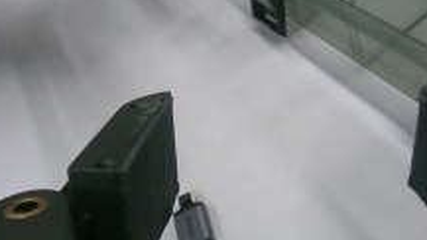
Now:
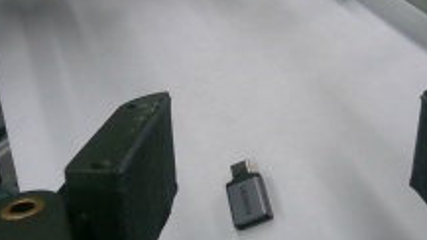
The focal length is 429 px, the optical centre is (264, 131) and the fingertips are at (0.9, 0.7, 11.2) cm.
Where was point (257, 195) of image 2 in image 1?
[200, 222]
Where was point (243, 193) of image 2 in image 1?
[187, 221]
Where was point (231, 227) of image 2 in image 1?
out of view
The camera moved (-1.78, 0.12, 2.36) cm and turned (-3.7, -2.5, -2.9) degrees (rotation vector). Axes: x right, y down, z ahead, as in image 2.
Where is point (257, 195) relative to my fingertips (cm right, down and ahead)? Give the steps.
Match in image 1: (200, 222)
Lens distortion: small
Without the rotation = (200, 222) rotated by (3.7, 2.5, 2.9) degrees = (216, 190)
Parallax in x = 216 − 257 = -41 px
Pixels from centre = 216 − 264 = -48 px
Depth = (focal length × move right − pixels from centre × move ahead) ÷ parallax = (429 × (-1.78) − (-48) × 2.36) ÷ (-41) = (-763.62 − (-113.28)) ÷ (-41) = -650.34 ÷ (-41) = 15.9 cm
Right of the camera = (x − centre x) × depth ÷ focal length = (257 − 264) × 15.9 ÷ 429 = -0.3 cm
Down from the camera = (y − centre y) × depth ÷ focal length = (195 − 131) × 15.9 ÷ 429 = 2.4 cm
From the fingertips = (right, down, depth) − fingertips = (-0.3, 2.4, 15.9) − (0.9, 0.7, 11.2) = (-1.2, 1.7, 4.7) cm
Between the fingers? no
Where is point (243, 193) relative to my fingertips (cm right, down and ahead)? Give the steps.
Match in image 1: (187, 221)
Lens distortion: small
Without the rotation = (187, 221) rotated by (3.7, 2.5, 2.9) degrees = (203, 188)
Parallax in x = 203 − 243 = -40 px
Pixels from centre = 203 − 264 = -61 px
Depth = (focal length × move right − pixels from centre × move ahead) ÷ parallax = (429 × (-1.78) − (-61) × 2.36) ÷ (-40) = (-763.62 − (-143.96)) ÷ (-40) = -619.66 ÷ (-40) = 15.5 cm
Right of the camera = (x − centre x) × depth ÷ focal length = (243 − 264) × 15.5 ÷ 429 = -0.8 cm
Down from the camera = (y − centre y) × depth ÷ focal length = (193 − 131) × 15.5 ÷ 429 = 2.2 cm
From the fingertips = (right, down, depth) − fingertips = (-0.8, 2.2, 15.5) − (0.9, 0.7, 11.2) = (-1.7, 1.5, 4.3) cm
Between the fingers? no
